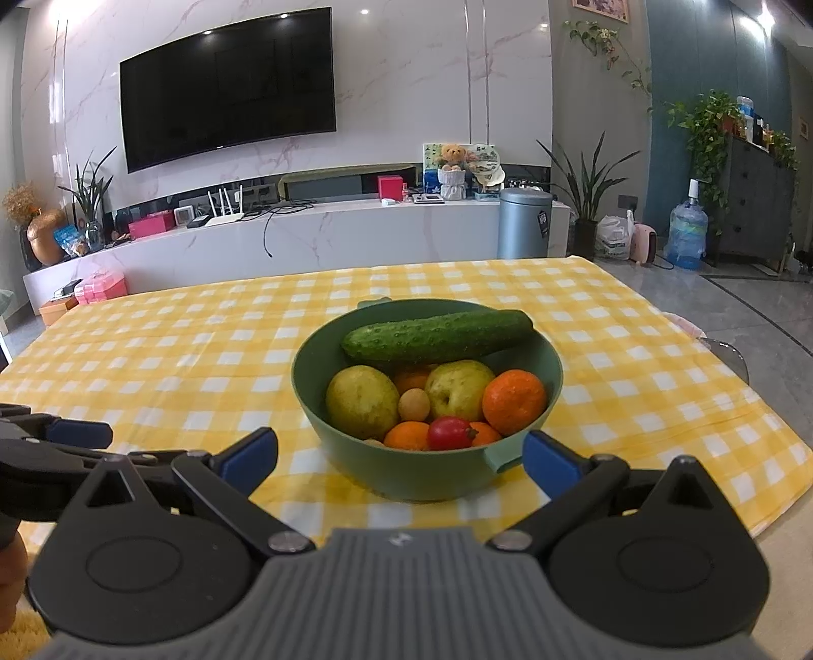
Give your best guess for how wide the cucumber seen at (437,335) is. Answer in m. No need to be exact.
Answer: 0.04 metres
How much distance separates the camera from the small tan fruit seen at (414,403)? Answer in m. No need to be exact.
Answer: 0.28 metres
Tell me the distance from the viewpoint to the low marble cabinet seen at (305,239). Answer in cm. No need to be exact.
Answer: 177 centimetres
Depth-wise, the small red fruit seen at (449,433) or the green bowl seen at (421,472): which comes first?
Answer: The green bowl
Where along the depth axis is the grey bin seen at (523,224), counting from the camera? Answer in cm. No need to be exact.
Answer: 161 centimetres
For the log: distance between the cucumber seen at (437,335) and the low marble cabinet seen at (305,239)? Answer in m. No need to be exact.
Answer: 1.63 metres
